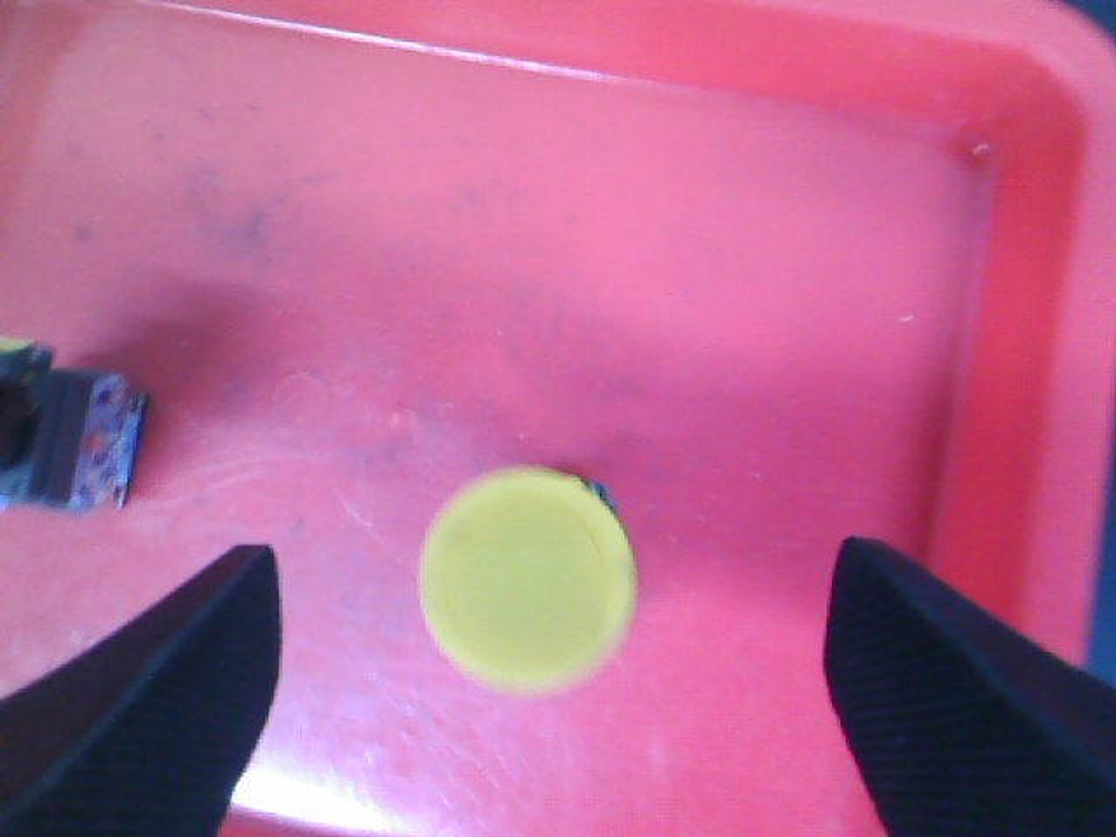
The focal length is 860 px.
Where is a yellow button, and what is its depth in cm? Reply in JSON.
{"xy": [529, 567], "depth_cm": 15.2}
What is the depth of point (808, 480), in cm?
23.0
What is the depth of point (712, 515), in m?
0.230
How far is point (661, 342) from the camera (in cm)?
24.0
